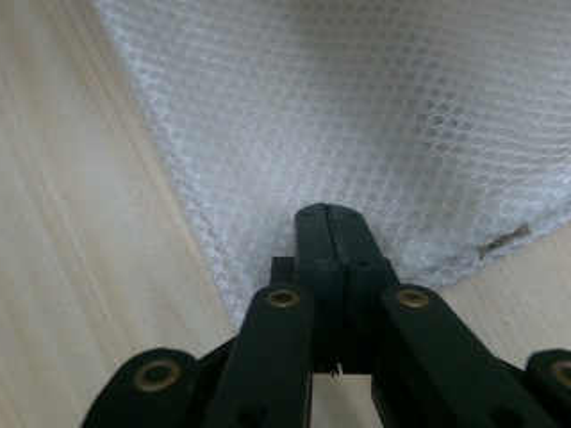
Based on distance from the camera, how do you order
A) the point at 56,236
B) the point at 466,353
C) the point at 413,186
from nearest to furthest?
the point at 466,353, the point at 413,186, the point at 56,236

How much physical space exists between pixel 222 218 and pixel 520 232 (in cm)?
8.7

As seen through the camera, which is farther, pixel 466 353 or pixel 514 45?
pixel 514 45

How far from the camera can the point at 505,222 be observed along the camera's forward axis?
0.11m

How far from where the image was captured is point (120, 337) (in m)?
0.12

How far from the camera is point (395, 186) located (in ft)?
0.33

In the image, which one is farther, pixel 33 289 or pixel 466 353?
pixel 33 289

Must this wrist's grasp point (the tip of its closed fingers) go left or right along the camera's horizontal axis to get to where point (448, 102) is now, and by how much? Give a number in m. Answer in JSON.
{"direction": "right", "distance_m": 0.033}

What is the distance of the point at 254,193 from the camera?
10.3 centimetres

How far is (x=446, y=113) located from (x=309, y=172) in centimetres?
4.0

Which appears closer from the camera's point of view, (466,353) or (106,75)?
(466,353)

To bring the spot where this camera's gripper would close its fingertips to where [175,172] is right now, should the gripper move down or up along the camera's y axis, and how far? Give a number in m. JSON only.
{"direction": "up", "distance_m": 0.019}

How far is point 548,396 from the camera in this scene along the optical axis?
0.169ft

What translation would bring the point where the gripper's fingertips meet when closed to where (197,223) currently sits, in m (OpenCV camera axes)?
(-0.037, -0.003, 0.006)

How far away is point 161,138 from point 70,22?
53 millimetres

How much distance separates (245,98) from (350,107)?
0.110 ft

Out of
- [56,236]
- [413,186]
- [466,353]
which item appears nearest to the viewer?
[466,353]

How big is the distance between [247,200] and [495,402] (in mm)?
72

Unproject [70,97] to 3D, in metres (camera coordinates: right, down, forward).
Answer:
(-0.070, -0.038, 0.126)

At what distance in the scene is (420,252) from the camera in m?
0.10

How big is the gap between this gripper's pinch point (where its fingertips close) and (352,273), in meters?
0.04

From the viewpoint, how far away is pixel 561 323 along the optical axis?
10.9 cm

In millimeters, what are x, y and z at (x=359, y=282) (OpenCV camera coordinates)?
(14, 13, 73)

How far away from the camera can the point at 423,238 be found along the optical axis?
0.10m

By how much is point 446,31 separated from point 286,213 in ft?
0.26

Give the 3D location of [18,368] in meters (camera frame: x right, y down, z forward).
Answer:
(-0.079, 0.046, 0.116)

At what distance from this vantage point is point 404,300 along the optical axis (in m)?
0.07
